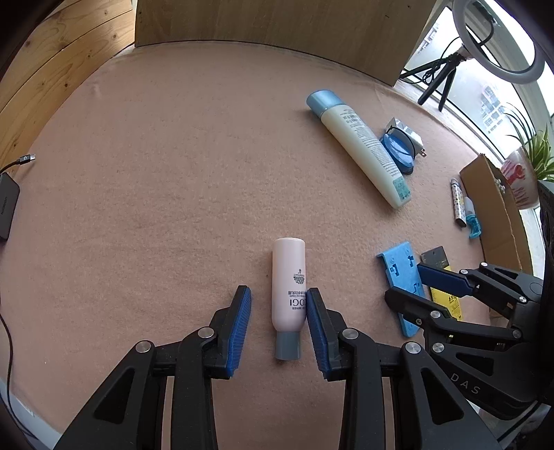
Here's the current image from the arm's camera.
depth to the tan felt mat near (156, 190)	13.6 centimeters.
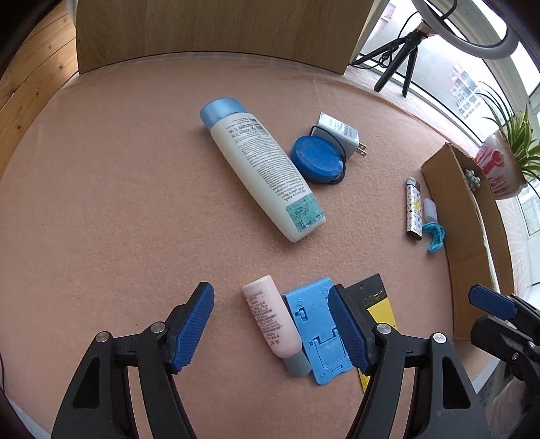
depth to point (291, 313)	13.2 centimeters.
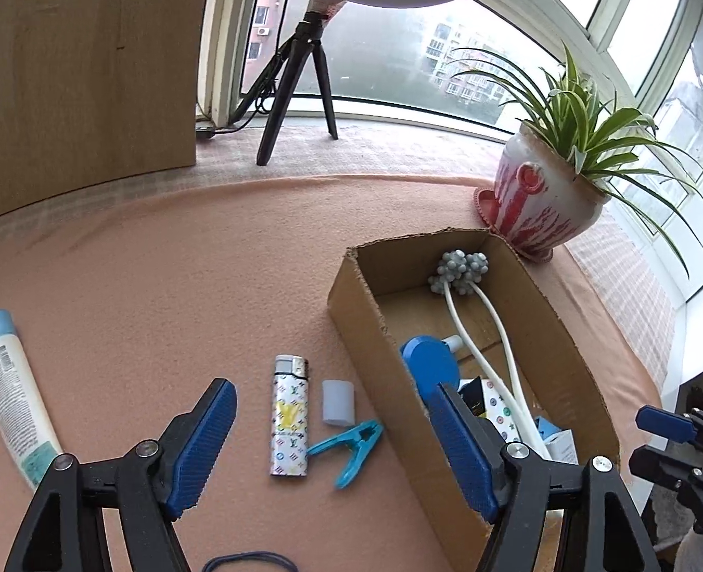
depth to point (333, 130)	43.2 centimeters.
